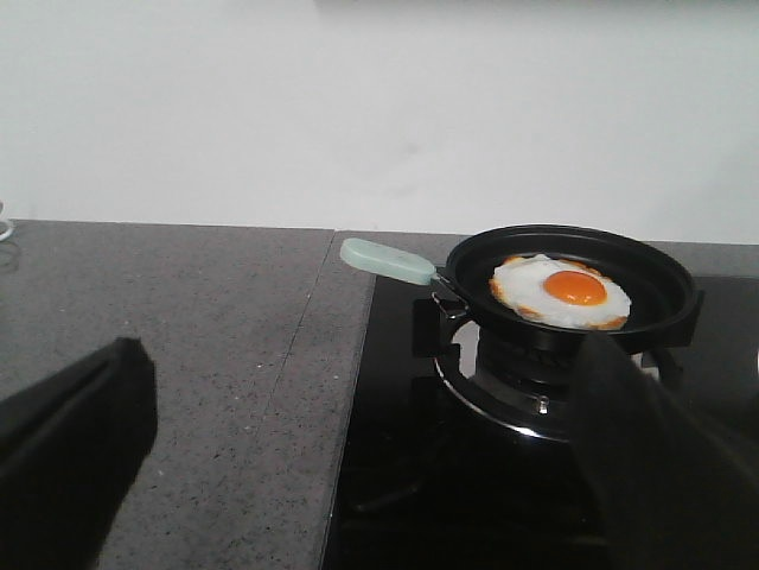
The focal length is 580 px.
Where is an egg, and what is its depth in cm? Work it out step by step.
Position in the image: (565, 293)
Edge pixels: (491, 279), (630, 305)
Apparent span = √((630 − 491)² + (305 − 279)²) = 141 px
True span ≈ 9.6 cm
Depth = focal length × true span ÷ apparent span = 580 × 9.6 ÷ 141 = 39.5 cm
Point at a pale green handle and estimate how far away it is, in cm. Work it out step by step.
Position in the image: (368, 255)
Edge pixels: (340, 248), (434, 274)
Apparent span = √((434 − 340)² + (274 − 248)²) = 98 px
True span ≈ 6.4 cm
Depth = focal length × true span ÷ apparent span = 580 × 6.4 ÷ 98 = 37.9 cm
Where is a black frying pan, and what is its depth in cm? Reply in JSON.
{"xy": [659, 287], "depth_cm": 42.4}
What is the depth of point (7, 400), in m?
0.072
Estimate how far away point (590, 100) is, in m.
0.627
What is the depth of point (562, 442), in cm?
37.7
